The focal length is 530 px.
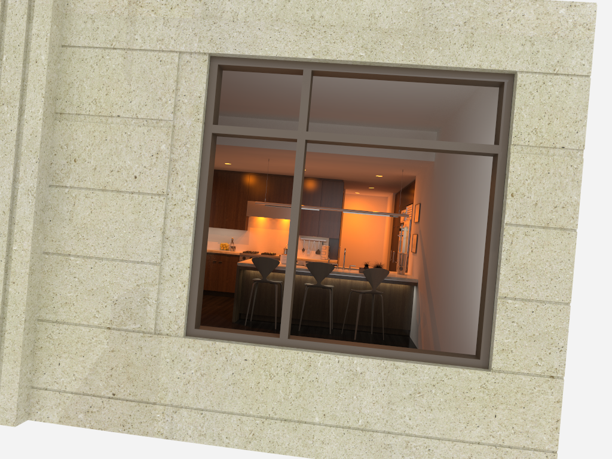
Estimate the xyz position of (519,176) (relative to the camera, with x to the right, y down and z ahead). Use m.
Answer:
(1.55, -0.39, 3.85)

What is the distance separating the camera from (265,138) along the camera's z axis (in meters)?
4.21

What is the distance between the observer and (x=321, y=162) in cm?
844

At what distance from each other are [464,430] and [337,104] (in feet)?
12.7

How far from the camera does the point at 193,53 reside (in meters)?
4.11

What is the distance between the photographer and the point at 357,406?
12.9ft

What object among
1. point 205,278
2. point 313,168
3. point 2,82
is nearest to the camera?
point 2,82

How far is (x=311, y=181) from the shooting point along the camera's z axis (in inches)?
431

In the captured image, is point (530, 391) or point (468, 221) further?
point (468, 221)

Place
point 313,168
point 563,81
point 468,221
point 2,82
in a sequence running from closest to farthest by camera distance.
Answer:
point 563,81, point 2,82, point 468,221, point 313,168

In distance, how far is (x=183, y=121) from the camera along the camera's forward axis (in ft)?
13.5

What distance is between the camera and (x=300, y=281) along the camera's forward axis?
325 inches

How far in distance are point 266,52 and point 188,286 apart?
189 cm

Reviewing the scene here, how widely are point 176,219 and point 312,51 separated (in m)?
1.65

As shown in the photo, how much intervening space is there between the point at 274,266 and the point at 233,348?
3.77m

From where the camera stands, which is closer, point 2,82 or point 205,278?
point 2,82

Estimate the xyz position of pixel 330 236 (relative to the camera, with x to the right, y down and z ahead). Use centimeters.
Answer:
(51, 15, 1091)

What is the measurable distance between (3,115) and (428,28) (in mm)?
3310

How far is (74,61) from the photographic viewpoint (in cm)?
420

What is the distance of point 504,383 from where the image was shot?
385 cm

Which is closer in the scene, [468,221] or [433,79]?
[433,79]

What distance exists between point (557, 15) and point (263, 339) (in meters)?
3.23

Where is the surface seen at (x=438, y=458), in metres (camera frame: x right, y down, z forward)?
(0.97, 1.67, 3.88)
